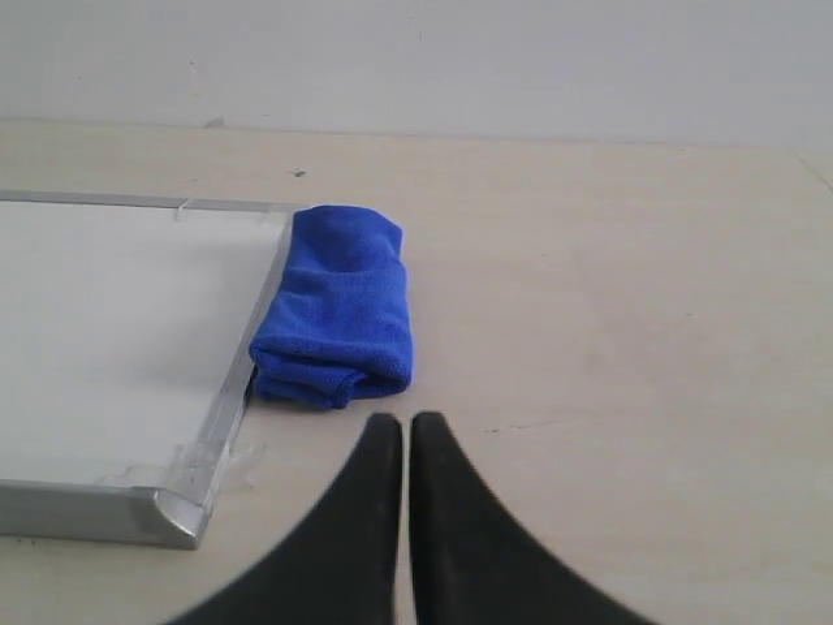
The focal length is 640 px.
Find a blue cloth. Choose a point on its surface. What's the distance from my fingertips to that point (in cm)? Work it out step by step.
Where the fingertips would meet: at (411, 456), depth ≈ 12.0 cm
Blue cloth: at (331, 345), depth ≈ 35.4 cm
Forward = object depth - fingertip depth = 35.4 - 12.0 = 23.4 cm
Right of the fingertips ≈ -4.6 cm
Down from the fingertips ≈ 0.1 cm
Distance = √(forward² + right² + down²) = √(23.4² + (-4.6)² + 0.1²) = 23.8 cm
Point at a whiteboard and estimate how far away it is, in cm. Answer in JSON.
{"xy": [134, 306], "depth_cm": 42.2}
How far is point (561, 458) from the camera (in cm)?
33.3
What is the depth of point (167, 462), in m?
0.321
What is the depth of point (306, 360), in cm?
35.4
